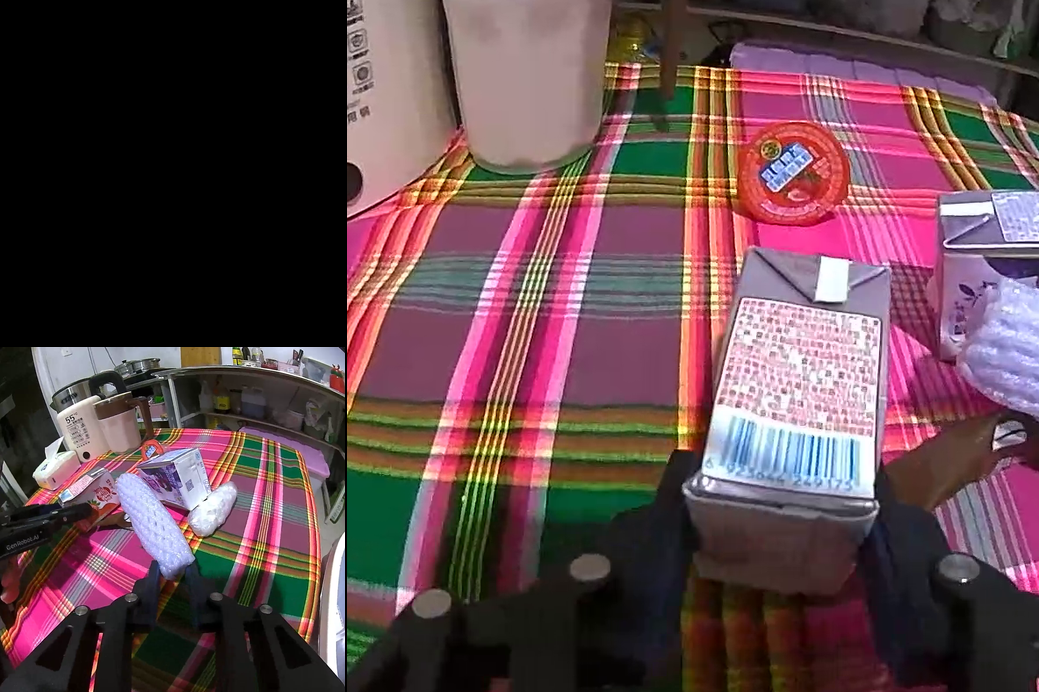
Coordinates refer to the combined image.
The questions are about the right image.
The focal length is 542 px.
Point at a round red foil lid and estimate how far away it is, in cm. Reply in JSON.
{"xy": [793, 173], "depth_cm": 21.9}
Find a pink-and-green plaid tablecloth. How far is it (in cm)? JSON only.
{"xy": [445, 354], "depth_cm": 15.8}
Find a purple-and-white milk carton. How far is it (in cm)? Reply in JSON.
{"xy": [1033, 266], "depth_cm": 15.4}
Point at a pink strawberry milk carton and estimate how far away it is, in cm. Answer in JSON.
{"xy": [797, 387], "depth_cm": 10.7}
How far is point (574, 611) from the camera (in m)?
0.067
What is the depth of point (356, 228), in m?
0.191
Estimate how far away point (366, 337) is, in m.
0.155
